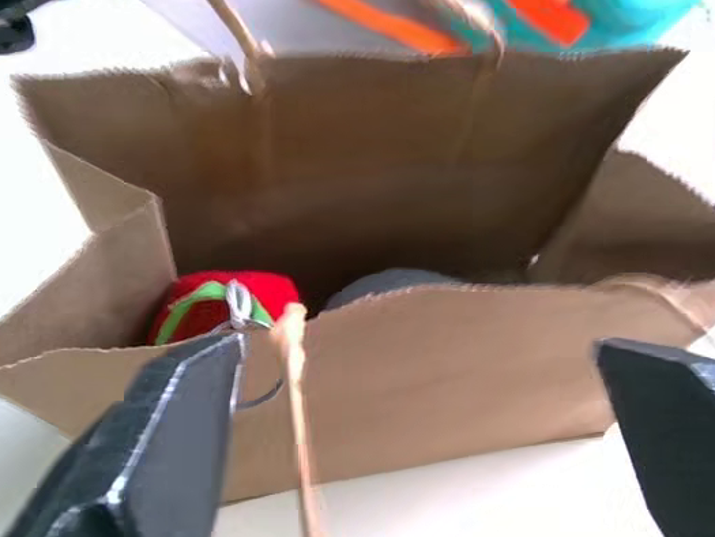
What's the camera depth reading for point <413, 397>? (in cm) 18.2 cm
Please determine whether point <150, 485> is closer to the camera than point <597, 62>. yes
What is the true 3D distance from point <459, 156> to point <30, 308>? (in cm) 17.6 cm
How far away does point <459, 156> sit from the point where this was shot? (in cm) 24.3 cm
